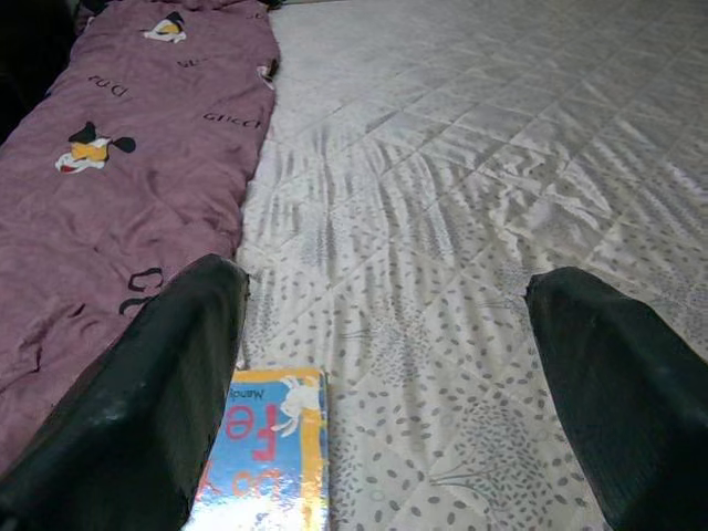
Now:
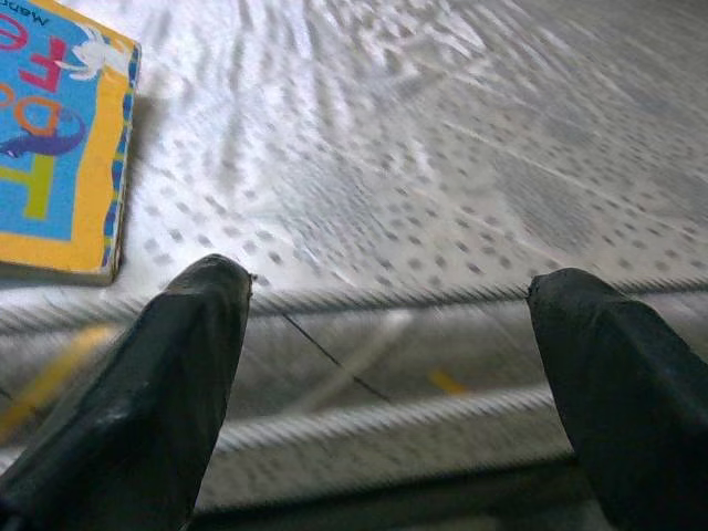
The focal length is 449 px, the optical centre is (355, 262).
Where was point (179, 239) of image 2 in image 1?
[398, 510]
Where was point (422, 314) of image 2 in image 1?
out of view
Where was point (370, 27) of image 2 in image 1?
[498, 203]
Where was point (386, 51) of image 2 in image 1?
[519, 239]
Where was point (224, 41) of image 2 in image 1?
[381, 255]
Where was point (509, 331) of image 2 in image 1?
out of view
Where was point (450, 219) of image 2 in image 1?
hidden
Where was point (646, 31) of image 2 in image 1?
out of view
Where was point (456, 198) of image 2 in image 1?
hidden
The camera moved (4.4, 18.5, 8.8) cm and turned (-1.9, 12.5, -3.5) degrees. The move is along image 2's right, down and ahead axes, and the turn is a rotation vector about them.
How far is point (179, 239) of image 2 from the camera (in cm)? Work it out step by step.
In image 1: (398, 510)
Lens distortion: small
Corrected for the turn = (398, 510) rotated by (1.9, -12.5, 3.5) degrees = (285, 492)
Parallax in y = 492 − 239 = 253 px
Pixels from centre = 492 − 262 = 230 px
Depth = (focal length × move down − pixels from centre × move ahead) ÷ parallax = (449 × 18.5 − 230 × 8.8) ÷ 253 = (8306.5 − 2024) ÷ 253 = 6282.5 ÷ 253 = 24.8 cm
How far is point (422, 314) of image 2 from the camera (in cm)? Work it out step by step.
In image 1: out of view, so can't triangulate
Depth ≈ 23.8 cm
